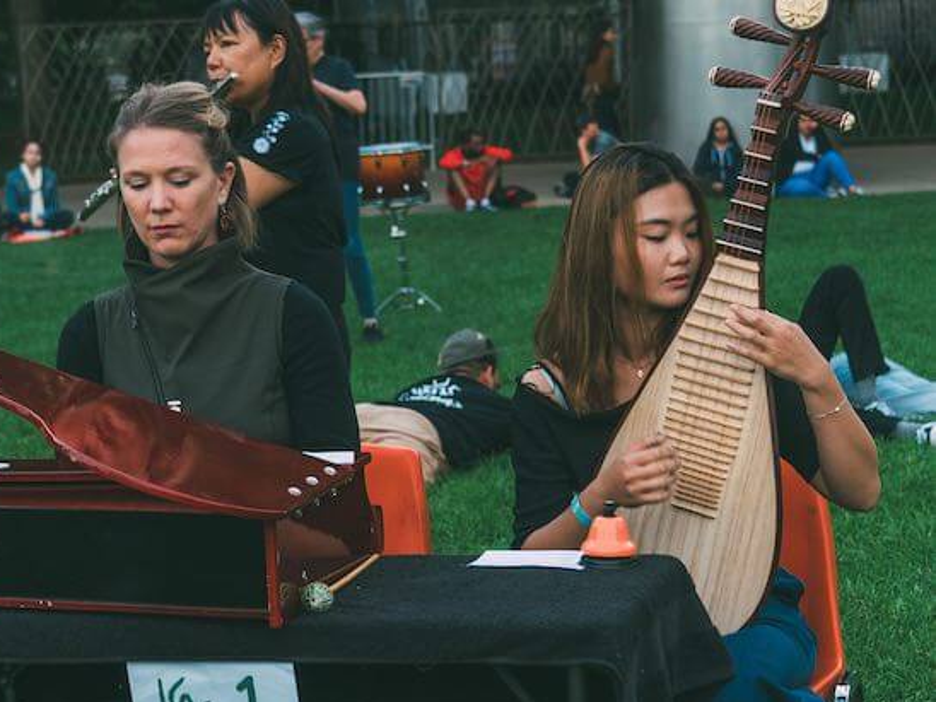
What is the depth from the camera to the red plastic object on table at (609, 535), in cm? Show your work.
Edges: (609, 501), (609, 561)
Physical size parallel to the image plane ~ 8.8 cm
Size in pixels = 561 - 501 = 60 px
Focal length ~ 3070 px
Depth = focal length * physical size / size in pixels = 3070 * 8.8 / 60 = 450.3 cm
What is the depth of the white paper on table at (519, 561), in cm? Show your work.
Edges: (469, 562), (583, 565)
Physical size parallel to the image plane ~ 17.4 cm
Size in pixels = sqrt((583 - 469)**2 + (565 - 562)**2) = 114 px
Depth = focal length * physical size / size in pixels = 3070 * 17.4 / 114 = 468.6 cm
